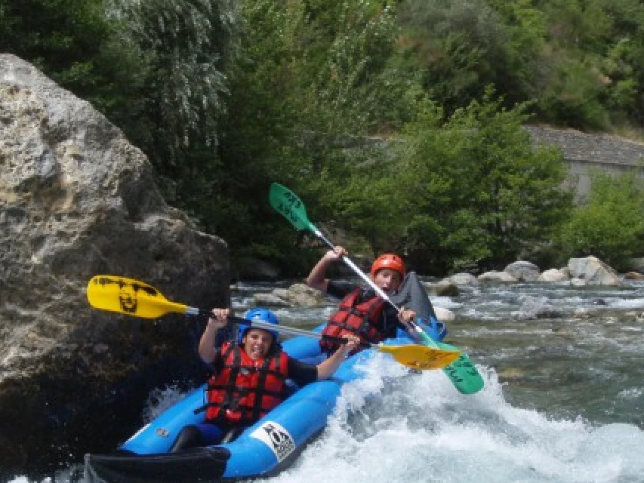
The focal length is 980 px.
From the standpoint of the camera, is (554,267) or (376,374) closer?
(376,374)

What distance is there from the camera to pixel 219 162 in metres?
12.9

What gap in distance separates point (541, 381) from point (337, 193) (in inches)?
282

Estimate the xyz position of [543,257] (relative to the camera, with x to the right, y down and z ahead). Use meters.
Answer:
(3.62, 0.27, 16.21)

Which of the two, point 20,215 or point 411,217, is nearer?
point 20,215

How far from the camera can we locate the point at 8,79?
4.81 metres

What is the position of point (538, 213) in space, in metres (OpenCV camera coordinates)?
(3.57, -0.45, 16.35)

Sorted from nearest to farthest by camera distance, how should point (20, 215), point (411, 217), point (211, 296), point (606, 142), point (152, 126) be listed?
point (20, 215), point (211, 296), point (152, 126), point (411, 217), point (606, 142)

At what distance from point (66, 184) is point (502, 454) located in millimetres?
2527

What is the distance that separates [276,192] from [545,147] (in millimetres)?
9862

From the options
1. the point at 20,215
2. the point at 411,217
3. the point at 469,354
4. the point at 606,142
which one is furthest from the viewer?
the point at 606,142

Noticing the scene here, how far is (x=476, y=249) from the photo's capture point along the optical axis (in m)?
15.3

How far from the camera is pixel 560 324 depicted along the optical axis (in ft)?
32.2

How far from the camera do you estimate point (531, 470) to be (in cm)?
475

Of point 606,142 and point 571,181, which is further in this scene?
point 606,142

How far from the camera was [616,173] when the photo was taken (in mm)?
19649

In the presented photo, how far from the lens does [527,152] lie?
53.7ft

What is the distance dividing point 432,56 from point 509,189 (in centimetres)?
1007

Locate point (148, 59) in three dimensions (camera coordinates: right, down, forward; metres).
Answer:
(-2.14, -2.25, 12.04)

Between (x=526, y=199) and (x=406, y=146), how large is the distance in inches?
88.1

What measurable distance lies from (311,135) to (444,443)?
10168 mm

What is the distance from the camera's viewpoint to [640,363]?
7.53 m

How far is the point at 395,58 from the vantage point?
21582 millimetres
